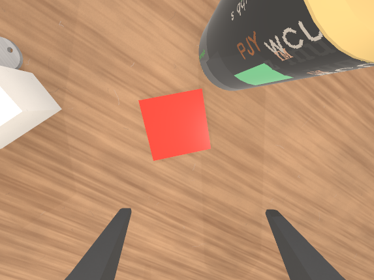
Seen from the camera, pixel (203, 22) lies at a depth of fifteen centimetres.
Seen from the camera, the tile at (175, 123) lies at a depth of sixteen centimetres.
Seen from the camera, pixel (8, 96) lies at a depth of ten centimetres.
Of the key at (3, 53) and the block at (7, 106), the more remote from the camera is the key.
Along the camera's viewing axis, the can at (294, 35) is six centimetres out.
